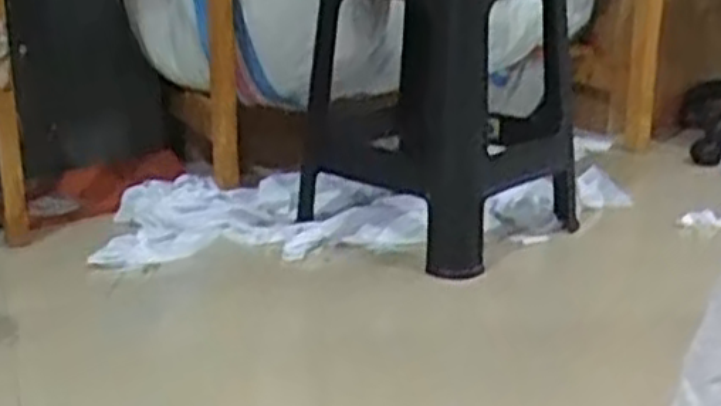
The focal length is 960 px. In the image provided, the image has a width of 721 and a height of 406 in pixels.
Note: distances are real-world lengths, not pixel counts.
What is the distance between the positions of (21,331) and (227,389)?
271 mm

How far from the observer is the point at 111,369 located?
47.32 inches

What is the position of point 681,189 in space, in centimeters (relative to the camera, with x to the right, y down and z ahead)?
(67.9, -2.8, 210.0)

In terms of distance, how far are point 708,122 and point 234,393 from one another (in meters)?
1.381

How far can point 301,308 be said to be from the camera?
4.545ft

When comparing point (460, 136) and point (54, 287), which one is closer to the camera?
point (54, 287)

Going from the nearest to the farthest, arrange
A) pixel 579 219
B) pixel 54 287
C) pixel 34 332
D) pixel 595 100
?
pixel 34 332 → pixel 54 287 → pixel 579 219 → pixel 595 100

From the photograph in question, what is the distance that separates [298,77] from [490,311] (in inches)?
22.29

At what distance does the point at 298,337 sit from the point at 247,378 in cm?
10.9

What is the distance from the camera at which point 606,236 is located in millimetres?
1722

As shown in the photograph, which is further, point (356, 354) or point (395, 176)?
point (395, 176)

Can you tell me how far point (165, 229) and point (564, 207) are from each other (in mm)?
654

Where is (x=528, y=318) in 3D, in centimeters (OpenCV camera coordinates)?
(25.2, 17.4, 147.1)

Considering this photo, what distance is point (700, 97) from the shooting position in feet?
7.039

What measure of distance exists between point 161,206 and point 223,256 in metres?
0.156

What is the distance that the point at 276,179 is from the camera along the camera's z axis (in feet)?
5.550

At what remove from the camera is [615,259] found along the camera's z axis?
1.684 metres

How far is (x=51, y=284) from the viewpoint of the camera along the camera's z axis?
132.5 cm

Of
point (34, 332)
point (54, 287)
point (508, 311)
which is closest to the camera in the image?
point (34, 332)

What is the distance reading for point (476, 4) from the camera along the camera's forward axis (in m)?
1.418

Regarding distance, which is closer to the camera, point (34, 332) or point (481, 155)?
point (34, 332)

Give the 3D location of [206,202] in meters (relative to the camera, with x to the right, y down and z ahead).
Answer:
(-0.256, -0.001, 1.589)

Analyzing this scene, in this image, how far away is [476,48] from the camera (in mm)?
1431
